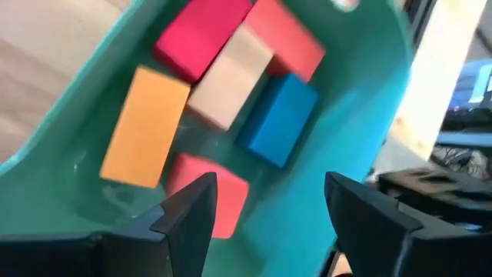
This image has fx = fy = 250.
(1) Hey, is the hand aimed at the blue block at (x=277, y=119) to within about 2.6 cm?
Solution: Yes
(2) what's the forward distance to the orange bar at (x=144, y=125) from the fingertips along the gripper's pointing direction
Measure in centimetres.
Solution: 3.1 cm
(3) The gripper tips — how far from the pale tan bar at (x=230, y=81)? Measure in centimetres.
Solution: 7.3 cm
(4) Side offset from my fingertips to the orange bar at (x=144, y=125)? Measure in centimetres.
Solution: Left: 6.7 cm
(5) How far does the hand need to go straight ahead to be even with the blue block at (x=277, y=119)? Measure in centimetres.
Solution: 7.0 cm
